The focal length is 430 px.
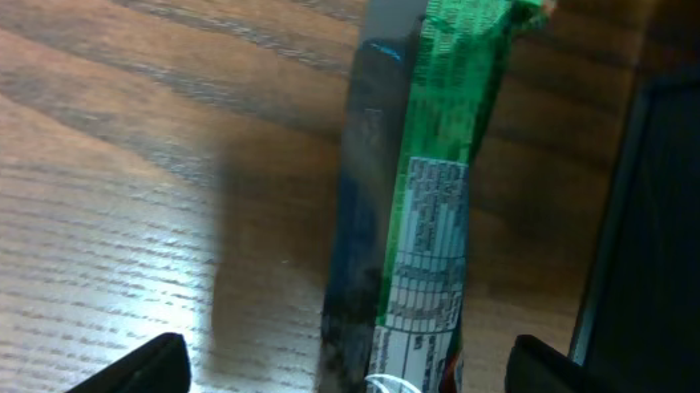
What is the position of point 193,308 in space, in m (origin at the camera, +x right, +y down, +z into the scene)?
(-0.040, 0.029, 0.109)

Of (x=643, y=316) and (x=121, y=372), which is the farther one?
(x=643, y=316)

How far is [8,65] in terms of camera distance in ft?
0.33

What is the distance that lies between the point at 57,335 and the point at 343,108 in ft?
0.30

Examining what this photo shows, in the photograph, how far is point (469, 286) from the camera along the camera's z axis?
0.368 feet

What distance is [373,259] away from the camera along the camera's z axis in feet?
0.27

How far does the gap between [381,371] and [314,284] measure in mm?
33

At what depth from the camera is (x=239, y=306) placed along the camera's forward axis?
11.0 centimetres

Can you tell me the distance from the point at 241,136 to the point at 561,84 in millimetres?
80

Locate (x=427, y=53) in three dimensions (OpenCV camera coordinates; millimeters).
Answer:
(14, -26, 80)

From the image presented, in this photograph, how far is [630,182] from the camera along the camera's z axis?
0.358 ft

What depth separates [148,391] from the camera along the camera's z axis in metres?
0.08

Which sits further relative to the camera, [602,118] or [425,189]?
[602,118]

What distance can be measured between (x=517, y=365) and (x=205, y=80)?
95 millimetres

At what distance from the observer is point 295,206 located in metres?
0.11

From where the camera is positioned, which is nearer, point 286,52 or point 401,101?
point 401,101

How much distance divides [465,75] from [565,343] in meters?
0.08

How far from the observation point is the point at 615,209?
0.11 metres

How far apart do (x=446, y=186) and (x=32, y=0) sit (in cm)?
10.4

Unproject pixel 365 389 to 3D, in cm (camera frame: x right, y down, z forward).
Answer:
(0.3, 3.9, 8.6)

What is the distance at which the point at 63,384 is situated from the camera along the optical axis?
0.359 ft
